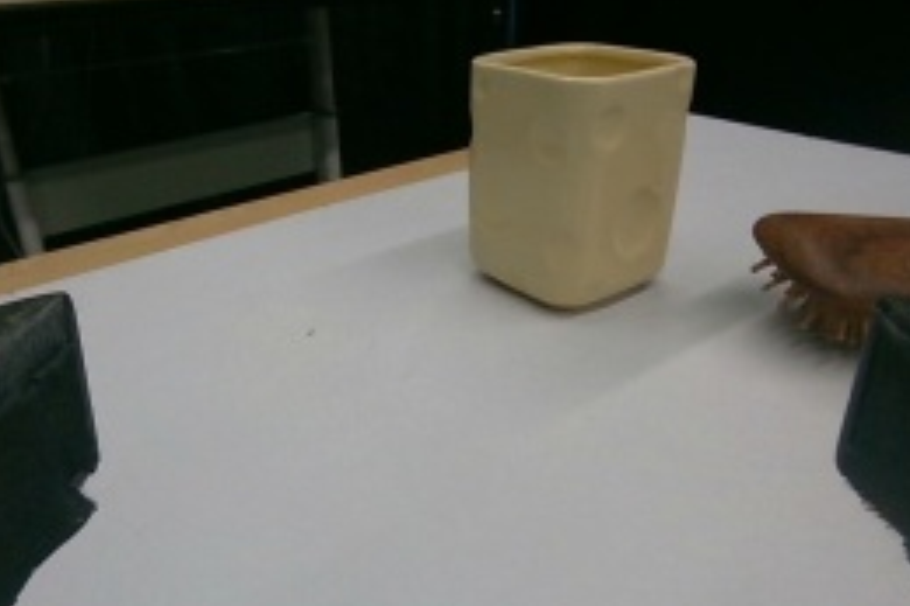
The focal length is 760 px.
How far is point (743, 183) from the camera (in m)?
0.534
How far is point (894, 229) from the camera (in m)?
0.343
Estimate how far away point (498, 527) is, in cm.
24.4
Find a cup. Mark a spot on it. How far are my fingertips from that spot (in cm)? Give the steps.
Where the fingertips would meet: pixel (480, 364), depth ~ 11.2 cm
Cup: pixel (579, 106), depth ~ 31.6 cm
Ahead = object depth - fingertip depth = 31.6 - 11.2 = 20.4 cm
Right of the fingertips ~ 5.9 cm
Down from the fingertips ~ -10.3 cm
Distance = sqrt(ahead**2 + right**2 + down**2) = sqrt(20.4**2 + 5.9**2 + (-10.3)**2) = 23.6 cm
